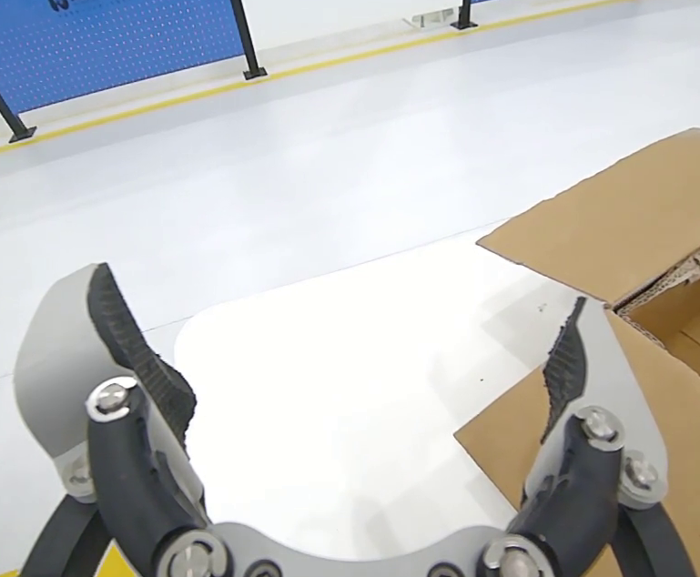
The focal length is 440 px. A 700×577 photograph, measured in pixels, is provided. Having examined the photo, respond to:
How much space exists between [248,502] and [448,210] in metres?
1.155

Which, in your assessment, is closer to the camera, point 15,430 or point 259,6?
point 15,430

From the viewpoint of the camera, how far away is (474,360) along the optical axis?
1101 millimetres

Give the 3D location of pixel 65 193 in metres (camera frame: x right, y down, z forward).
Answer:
(-1.311, -0.439, 1.963)

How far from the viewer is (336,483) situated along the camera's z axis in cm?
92.5

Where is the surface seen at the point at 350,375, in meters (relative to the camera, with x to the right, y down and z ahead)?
(0.000, 0.220, 1.114)

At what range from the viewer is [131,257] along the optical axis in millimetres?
1596

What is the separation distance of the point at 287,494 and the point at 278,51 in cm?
255.7

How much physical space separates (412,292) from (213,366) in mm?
595

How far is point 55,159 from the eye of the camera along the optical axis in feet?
7.265

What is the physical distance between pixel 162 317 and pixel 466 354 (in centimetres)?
92.3

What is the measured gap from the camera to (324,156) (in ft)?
6.395

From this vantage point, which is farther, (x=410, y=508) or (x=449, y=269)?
(x=449, y=269)

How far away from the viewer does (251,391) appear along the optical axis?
1111mm

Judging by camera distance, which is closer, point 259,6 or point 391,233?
point 391,233

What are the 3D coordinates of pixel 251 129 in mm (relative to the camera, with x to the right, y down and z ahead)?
(-498, -806, 2189)

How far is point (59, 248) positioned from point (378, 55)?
84.22 inches

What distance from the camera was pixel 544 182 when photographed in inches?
65.51

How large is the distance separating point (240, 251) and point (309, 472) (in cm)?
85.4

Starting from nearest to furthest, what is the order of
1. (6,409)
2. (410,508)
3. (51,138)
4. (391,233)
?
(410,508)
(6,409)
(391,233)
(51,138)

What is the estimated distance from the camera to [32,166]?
218.4 cm

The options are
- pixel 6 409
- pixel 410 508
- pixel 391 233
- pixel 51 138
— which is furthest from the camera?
pixel 51 138

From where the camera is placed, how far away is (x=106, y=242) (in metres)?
1.673
